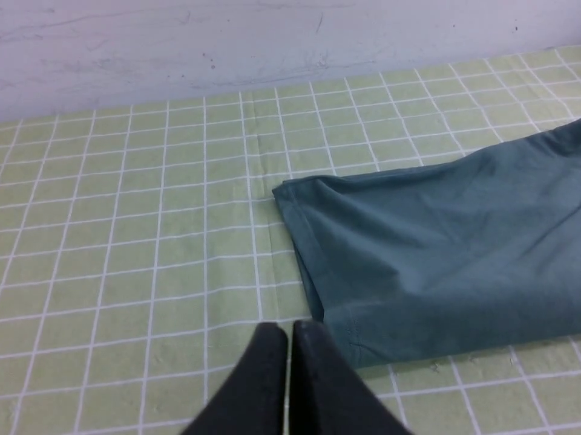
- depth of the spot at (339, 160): 0.609m
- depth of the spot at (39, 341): 0.453m
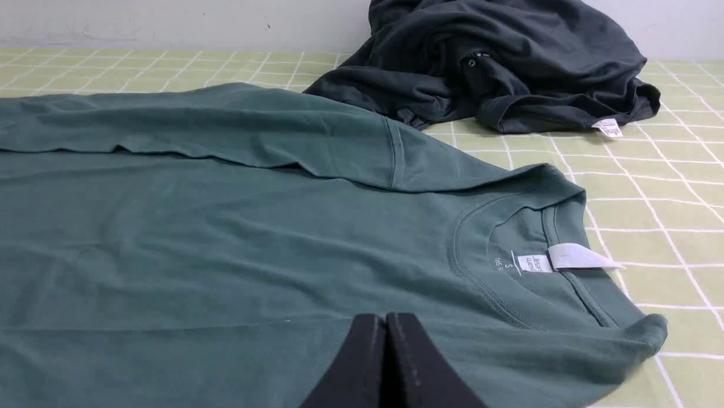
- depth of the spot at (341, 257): 0.363m
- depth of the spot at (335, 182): 0.447m
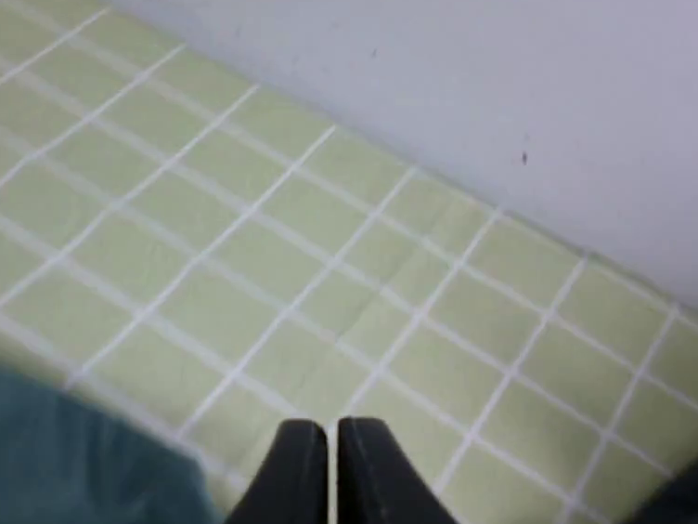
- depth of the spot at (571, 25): 0.354m
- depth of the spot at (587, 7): 0.344m
